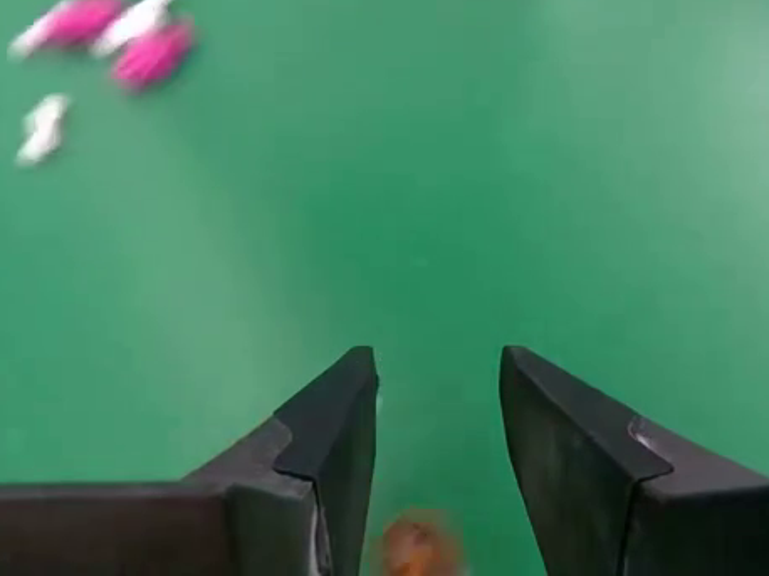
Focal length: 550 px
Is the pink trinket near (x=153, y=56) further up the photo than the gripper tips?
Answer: yes
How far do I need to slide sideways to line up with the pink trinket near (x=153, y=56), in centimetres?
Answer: 11.4 cm left
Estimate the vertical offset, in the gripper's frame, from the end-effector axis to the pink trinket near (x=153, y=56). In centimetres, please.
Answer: 6.6 cm up
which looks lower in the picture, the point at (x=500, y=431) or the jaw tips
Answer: the point at (x=500, y=431)
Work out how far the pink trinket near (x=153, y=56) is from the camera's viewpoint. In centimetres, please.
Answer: approximately 23.7 cm
